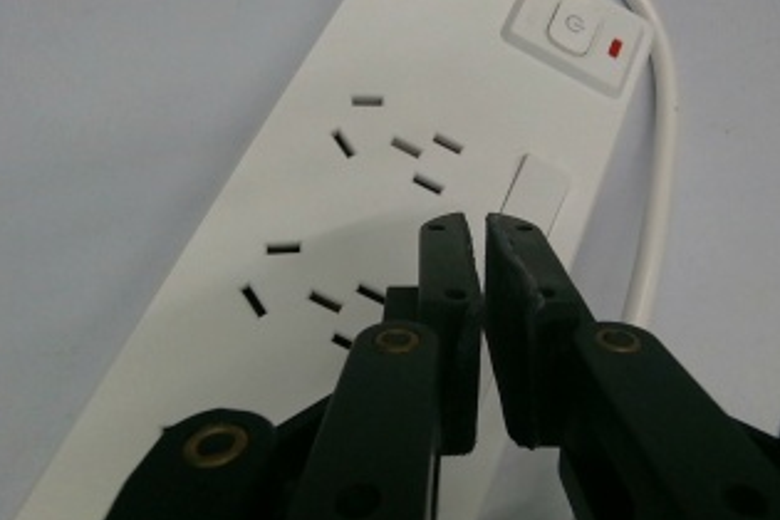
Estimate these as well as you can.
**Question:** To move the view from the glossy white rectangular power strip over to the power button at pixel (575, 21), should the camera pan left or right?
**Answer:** Right.

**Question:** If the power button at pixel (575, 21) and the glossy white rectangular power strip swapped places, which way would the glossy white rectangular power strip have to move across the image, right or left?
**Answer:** Right.

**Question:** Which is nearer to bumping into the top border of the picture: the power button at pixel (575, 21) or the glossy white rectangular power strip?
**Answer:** The power button.

